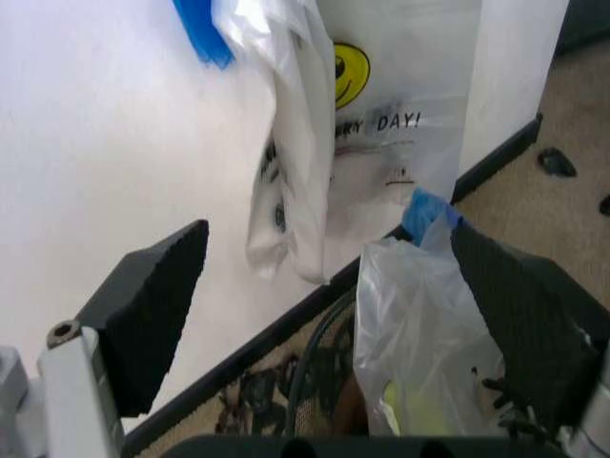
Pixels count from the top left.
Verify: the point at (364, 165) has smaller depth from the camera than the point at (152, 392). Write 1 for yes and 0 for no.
0
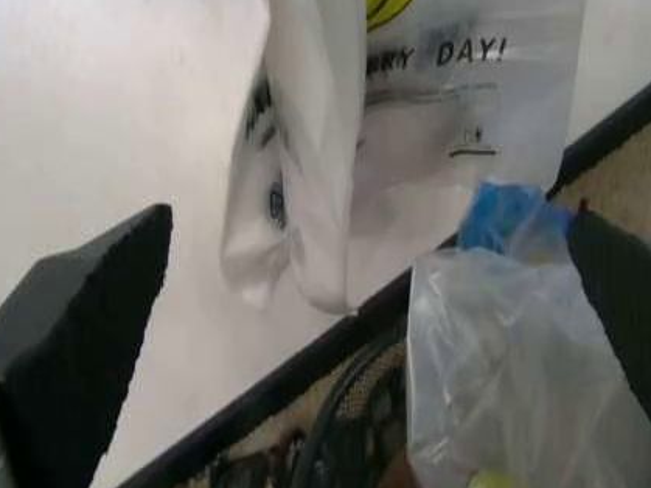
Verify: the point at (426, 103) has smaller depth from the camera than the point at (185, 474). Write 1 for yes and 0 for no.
1
